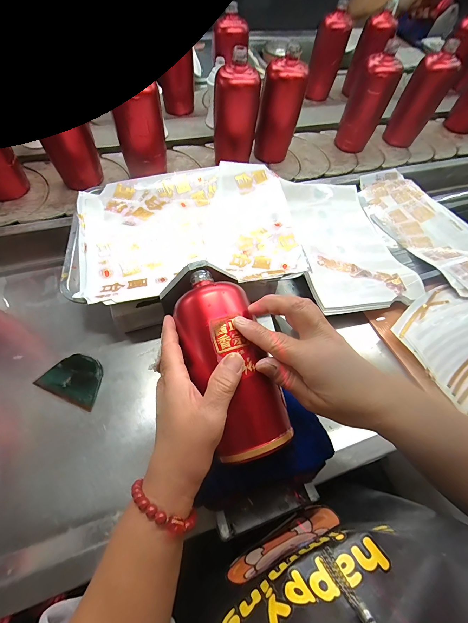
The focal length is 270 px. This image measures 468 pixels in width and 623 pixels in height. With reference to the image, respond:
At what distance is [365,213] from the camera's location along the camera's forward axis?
0.56 m

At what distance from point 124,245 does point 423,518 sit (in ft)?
1.54

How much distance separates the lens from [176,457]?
0.635 feet

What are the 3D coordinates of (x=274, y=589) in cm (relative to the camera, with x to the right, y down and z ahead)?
(2.8, 18.9, 18.4)

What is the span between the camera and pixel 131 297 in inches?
13.13

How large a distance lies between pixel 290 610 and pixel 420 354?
0.34 m

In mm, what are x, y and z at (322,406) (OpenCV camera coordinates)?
(72, 78, 221)

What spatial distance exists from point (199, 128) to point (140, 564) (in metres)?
0.77

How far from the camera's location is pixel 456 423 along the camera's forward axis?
23.4cm

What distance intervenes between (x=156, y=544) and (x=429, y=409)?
9.40 inches

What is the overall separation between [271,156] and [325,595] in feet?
2.27

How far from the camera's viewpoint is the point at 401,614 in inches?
6.19

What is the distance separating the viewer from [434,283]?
18.31 inches

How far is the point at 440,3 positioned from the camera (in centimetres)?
118.2

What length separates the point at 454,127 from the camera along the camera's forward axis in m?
0.83

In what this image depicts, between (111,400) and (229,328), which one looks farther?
(111,400)

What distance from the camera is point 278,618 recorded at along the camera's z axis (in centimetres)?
16.3

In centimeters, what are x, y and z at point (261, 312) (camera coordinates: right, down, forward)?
(2.5, 0.1, 25.1)

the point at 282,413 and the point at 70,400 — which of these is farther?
the point at 70,400

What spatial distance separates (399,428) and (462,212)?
0.72 meters

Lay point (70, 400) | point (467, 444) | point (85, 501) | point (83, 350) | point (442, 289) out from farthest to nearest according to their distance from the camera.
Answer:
point (442, 289)
point (83, 350)
point (70, 400)
point (85, 501)
point (467, 444)

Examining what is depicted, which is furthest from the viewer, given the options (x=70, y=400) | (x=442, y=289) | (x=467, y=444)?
(x=442, y=289)
